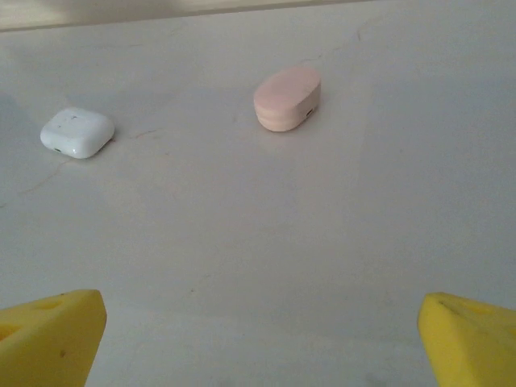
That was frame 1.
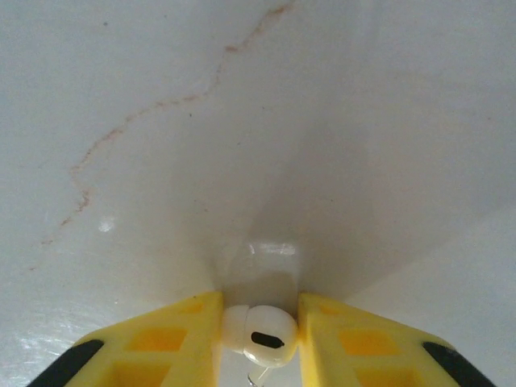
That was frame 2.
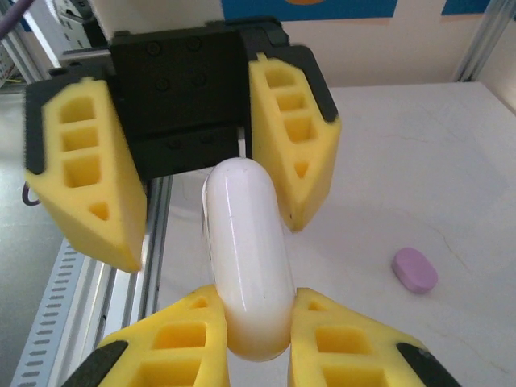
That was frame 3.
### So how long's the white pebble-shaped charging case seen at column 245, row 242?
0.055 m

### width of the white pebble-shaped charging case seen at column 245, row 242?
0.020 m

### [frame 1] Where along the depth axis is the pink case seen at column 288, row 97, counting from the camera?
0.228 m

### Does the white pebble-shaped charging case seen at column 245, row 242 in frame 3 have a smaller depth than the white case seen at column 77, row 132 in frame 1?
yes

